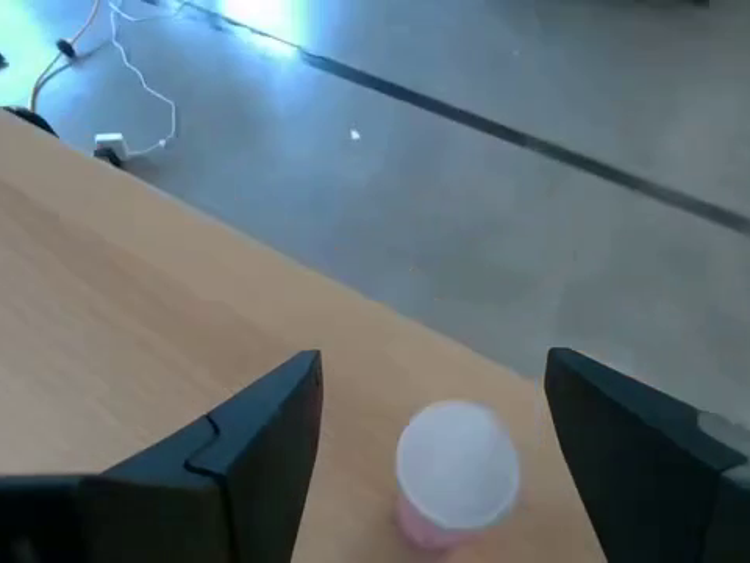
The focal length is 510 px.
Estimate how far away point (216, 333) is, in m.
0.191
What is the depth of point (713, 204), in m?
1.616
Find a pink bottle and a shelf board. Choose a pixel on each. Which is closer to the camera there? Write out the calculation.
Pink bottle: at (455, 468), depth ≈ 10.5 cm
Shelf board: at (71, 249), depth ≈ 20.8 cm
Depths: 10.5 < 20.8
Closer to the camera: pink bottle
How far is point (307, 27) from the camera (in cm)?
205.3
